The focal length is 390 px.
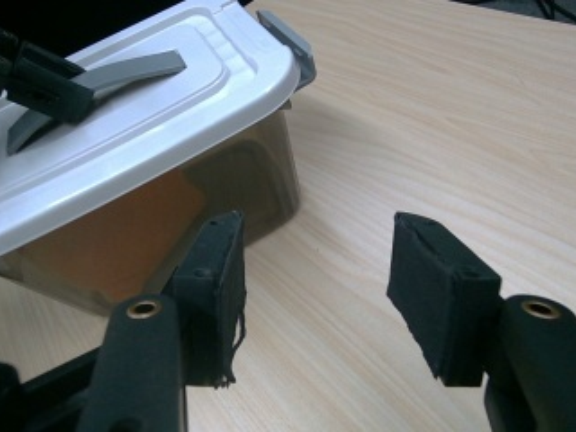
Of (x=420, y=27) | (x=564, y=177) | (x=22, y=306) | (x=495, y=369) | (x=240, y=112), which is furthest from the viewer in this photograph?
(x=420, y=27)

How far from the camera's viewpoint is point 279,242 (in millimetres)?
313

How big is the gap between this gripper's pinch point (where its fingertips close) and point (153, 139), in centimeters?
13.5

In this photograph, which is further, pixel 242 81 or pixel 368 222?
pixel 368 222

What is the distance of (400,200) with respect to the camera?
0.31m

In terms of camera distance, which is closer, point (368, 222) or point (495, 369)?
point (495, 369)

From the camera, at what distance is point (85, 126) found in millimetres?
229

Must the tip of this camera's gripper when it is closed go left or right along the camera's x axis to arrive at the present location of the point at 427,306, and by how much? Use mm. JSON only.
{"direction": "right", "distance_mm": 21}

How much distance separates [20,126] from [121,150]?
8.3 cm

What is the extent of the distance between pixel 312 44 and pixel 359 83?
105mm

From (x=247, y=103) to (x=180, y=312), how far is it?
158 mm

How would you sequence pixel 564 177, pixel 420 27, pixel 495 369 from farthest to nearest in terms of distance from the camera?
1. pixel 420 27
2. pixel 564 177
3. pixel 495 369

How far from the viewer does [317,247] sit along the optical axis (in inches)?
11.86

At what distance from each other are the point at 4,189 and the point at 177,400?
215mm

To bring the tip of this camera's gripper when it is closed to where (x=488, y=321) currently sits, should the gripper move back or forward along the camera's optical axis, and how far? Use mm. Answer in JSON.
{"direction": "back", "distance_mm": 41}

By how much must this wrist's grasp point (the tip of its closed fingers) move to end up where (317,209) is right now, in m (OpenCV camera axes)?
(0.016, -0.012, 0.210)

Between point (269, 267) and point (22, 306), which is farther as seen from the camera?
point (22, 306)

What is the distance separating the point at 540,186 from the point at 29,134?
0.35m

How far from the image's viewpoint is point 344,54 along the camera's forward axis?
44.1 cm

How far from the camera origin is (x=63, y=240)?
229 millimetres

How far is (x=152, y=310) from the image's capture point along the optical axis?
0.226ft

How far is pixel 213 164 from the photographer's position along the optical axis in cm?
23.7

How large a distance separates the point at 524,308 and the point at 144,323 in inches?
2.53

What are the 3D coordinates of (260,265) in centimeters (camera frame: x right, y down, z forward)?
(-2.2, 3.8, 30.4)

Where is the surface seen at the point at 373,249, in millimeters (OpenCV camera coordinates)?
(63, 24, 289)

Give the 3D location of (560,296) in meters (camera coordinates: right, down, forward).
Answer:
(0.167, 0.049, 0.238)

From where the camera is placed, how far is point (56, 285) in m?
0.26
